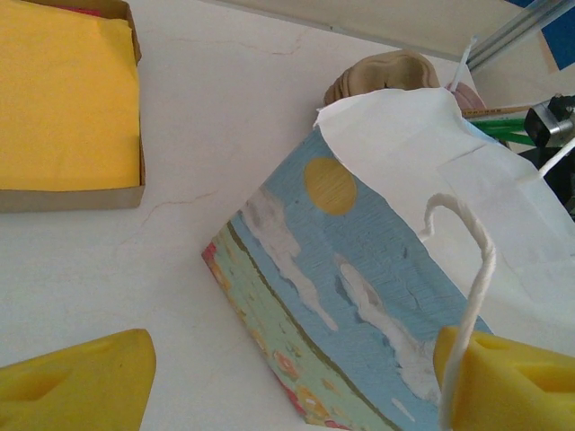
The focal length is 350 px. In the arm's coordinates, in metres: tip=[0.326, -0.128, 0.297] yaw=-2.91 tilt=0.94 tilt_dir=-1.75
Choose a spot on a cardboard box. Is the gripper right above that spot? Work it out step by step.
Cardboard box: pixel (14, 201)
Where the gripper would land: (148, 356)
Gap right in the image: about -0.123 m
Gap up in the image: about 0.116 m
Image right, in the arm's axes = (cos(yaw), sin(yaw)) = (cos(-2.91), sin(-2.91)) = (-0.973, -0.230)
Image up, in the arm's axes = (-sin(yaw), cos(yaw)) = (0.230, -0.973)
Move = gap right * image right + gap up * image up = -0.123 * (-0.973, -0.230) + 0.116 * (0.230, -0.973) = (0.146, -0.085) m
Target = tip + move = (0.326, -0.128) + (0.146, -0.085) = (0.472, -0.213) m
Distance to move = sqrt(0.146^2 + (-0.085)^2) = 0.169 m
Lined up (within 0.02 m)? 0.169 >= 0.02, so no
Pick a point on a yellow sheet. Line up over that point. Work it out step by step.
Yellow sheet: pixel (70, 123)
Where the gripper would land: (148, 356)
Gap right in the image: about -0.099 m
Gap up in the image: about 0.201 m
Image right, in the arm's axes = (cos(yaw), sin(yaw)) = (cos(-2.91), sin(-2.91)) = (-0.973, -0.230)
Image up, in the arm's axes = (-sin(yaw), cos(yaw)) = (0.230, -0.973)
Move = gap right * image right + gap up * image up = -0.099 * (-0.973, -0.230) + 0.201 * (0.230, -0.973) = (0.143, -0.173) m
Target = tip + move = (0.326, -0.128) + (0.143, -0.173) = (0.469, -0.301) m
Distance to move = sqrt(0.143^2 + (-0.173)^2) = 0.224 m
Lined up before the move (within 0.02 m)? 0.224 >= 0.02, so no
